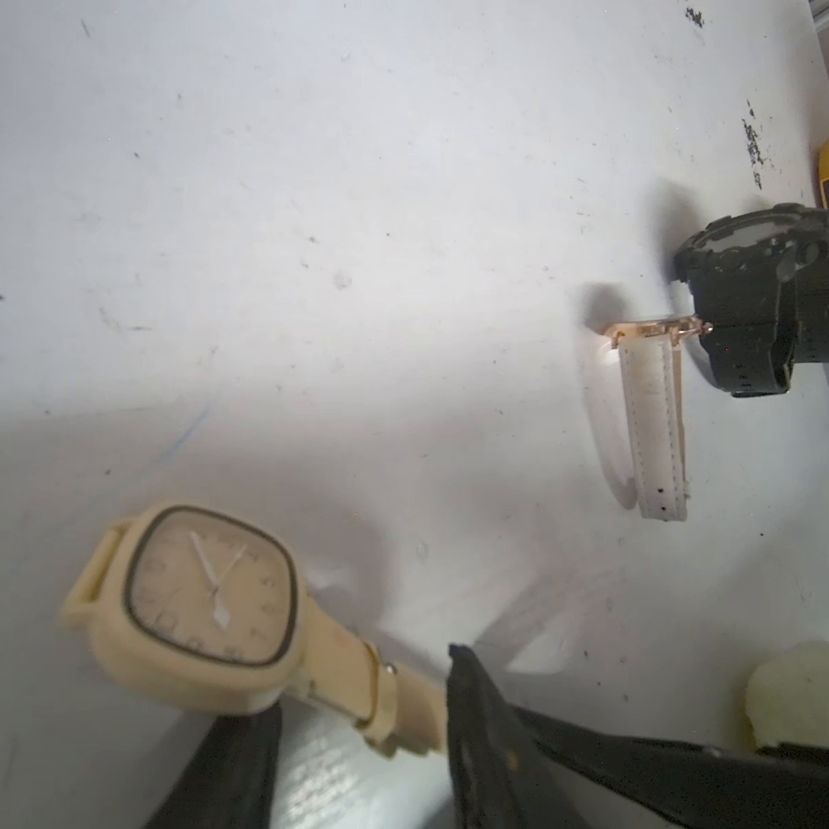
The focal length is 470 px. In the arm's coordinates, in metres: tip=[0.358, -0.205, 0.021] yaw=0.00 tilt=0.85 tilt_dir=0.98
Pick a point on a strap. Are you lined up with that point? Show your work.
Strap: pixel (331, 667)
Going straight down, the gripper lands at: (361, 668)
Error right in the picture ≈ -0.009 m
Error up in the picture ≈ 0.002 m
Picture right, in the arm's axes = (cos(yaw), sin(yaw)) = (cos(0.00), sin(0.00)) = (1.000, 0.000)
Picture up, in the arm's axes = (-sin(yaw), cos(yaw)) = (0.000, 1.000)
Move = error right × picture right + error up × picture up = -0.009 × (1.000, 0.000) + 0.002 × (0.000, 1.000) = (-0.009, 0.002) m
Target = tip + move = (0.358, -0.205) + (-0.009, 0.002) = (0.349, -0.203) m
Distance to move = √((-0.009)² + 0.002²) = 0.009 m
Lined up (within 0.02 m)? 0.009 < 0.02, so yes
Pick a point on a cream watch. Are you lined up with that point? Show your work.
Cream watch: pixel (195, 646)
Going straight down, the gripper lands at: (361, 668)
Error right in the picture ≈ -0.036 m
Error up in the picture ≈ 0.010 m
Picture right, in the arm's axes = (cos(yaw), sin(yaw)) = (cos(0.00), sin(0.00)) = (1.000, 0.000)
Picture up, in the arm's axes = (-sin(yaw), cos(yaw)) = (0.000, 1.000)
Move = error right × picture right + error up × picture up = -0.036 × (1.000, 0.000) + 0.010 × (0.000, 1.000) = (-0.036, 0.010) m
Target = tip + move = (0.358, -0.205) + (-0.036, 0.010) = (0.322, -0.195) m
Distance to move = √((-0.036)² + 0.010²) = 0.037 m
Lined up (within 0.02 m)? 0.037 ≥ 0.02, so no
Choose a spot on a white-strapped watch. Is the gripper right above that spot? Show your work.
White-strapped watch: pixel (654, 423)
Going straight down, the gripper lands at: (361, 668)
Error right in the picture ≈ 0.109 m
Error up in the picture ≈ 0.055 m
Picture right, in the arm's axes = (cos(yaw), sin(yaw)) = (cos(0.00), sin(0.00)) = (1.000, 0.000)
Picture up, in the arm's axes = (-sin(yaw), cos(yaw)) = (0.000, 1.000)
Move = error right × picture right + error up × picture up = 0.109 × (1.000, 0.000) + 0.055 × (0.000, 1.000) = (0.109, 0.055) m
Target = tip + move = (0.358, -0.205) + (0.109, 0.055) = (0.467, -0.150) m
Distance to move = √(0.109² + 0.055²) = 0.122 m
Lined up (within 0.02 m)? 0.122 ≥ 0.02, so no
